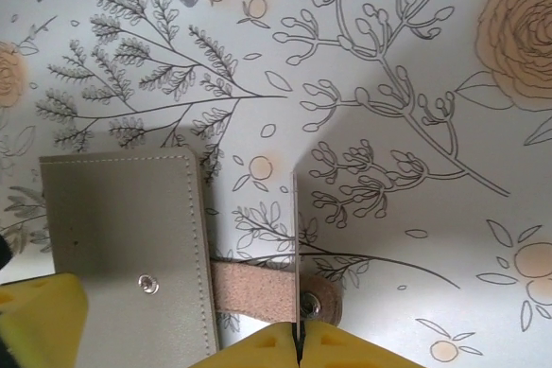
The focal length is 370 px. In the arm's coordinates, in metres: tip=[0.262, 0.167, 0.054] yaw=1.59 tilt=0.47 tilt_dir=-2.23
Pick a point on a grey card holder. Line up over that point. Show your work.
Grey card holder: pixel (126, 223)
Where the gripper would land: (340, 282)
Offset right in the image ≈ -0.082 m
Offset up in the image ≈ 0.020 m
Image right, in the arm's axes = (cos(yaw), sin(yaw)) = (cos(1.59), sin(1.59)) = (-0.019, 1.000)
Image up, in the arm's axes = (-sin(yaw), cos(yaw)) = (-1.000, -0.019)
Move = offset right * image right + offset up * image up = -0.082 * (-0.019, 1.000) + 0.020 * (-1.000, -0.019) = (-0.018, -0.082) m
New position = tip + move = (0.262, 0.167) + (-0.018, -0.082) = (0.244, 0.085) m
Distance to move = sqrt((-0.018)^2 + (-0.082)^2) = 0.084 m
Already lined up (within 0.02 m)? 0.084 >= 0.02, so no
